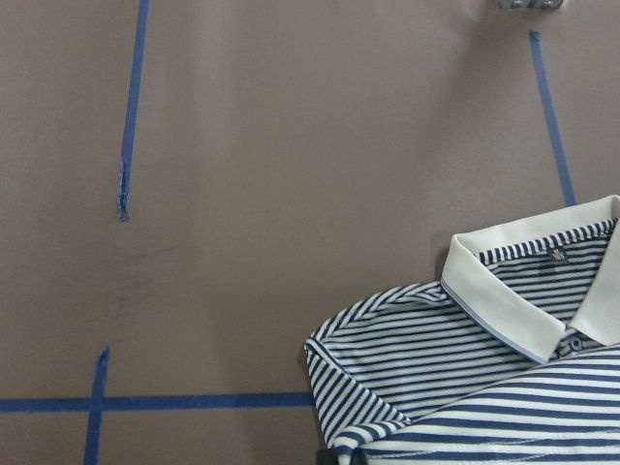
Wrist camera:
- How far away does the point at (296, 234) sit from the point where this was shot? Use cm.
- Roughly 38.8 centimeters.
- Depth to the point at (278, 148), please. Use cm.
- Roughly 41.4 centimeters.
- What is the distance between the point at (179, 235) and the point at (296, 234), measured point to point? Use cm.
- Roughly 10.0 centimeters.
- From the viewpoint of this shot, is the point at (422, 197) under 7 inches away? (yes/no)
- No.
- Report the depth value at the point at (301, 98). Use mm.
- Roughly 433 millimeters.
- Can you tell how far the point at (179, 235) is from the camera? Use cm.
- Roughly 38.6 centimeters.
